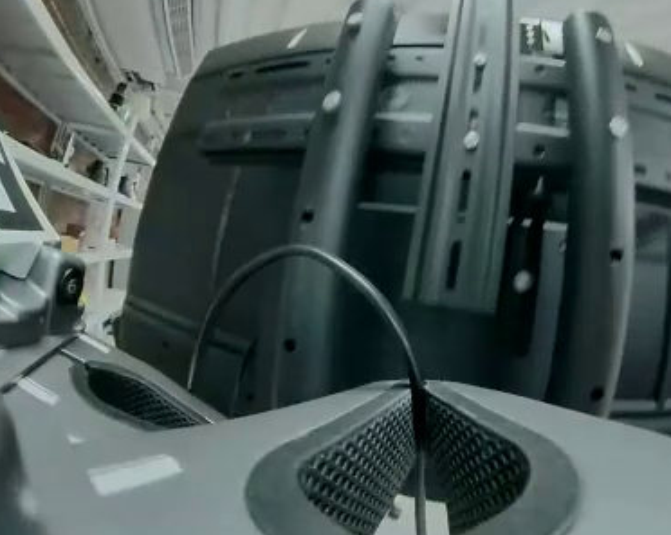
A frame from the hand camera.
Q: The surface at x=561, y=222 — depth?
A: Approximately 18.3 centimetres.
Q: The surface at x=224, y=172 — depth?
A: Approximately 39.9 centimetres.
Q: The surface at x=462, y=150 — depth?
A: Approximately 18.9 centimetres.
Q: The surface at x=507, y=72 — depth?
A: Approximately 17.5 centimetres.
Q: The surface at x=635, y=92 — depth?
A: Approximately 12.4 centimetres.
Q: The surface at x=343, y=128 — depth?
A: Approximately 19.3 centimetres.
